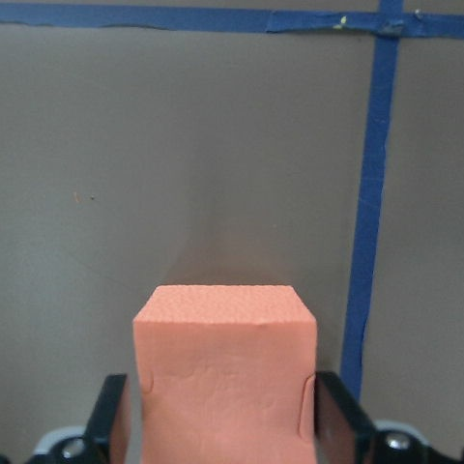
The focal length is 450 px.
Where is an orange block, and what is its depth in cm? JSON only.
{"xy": [226, 352], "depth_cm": 14.2}
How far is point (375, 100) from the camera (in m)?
0.190
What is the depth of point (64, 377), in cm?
21.0
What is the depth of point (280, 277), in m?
0.199
